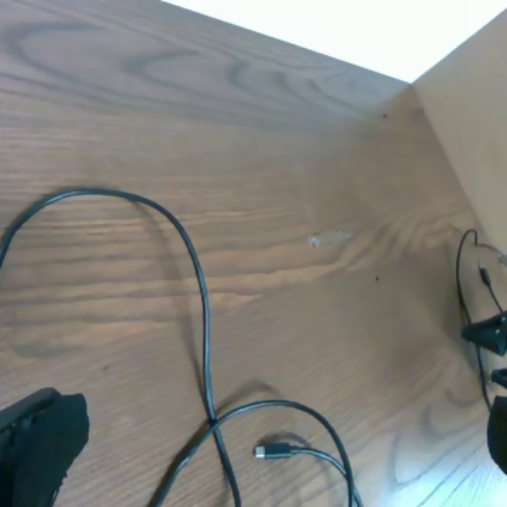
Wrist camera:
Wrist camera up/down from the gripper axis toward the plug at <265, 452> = down
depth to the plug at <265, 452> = 36 centimetres
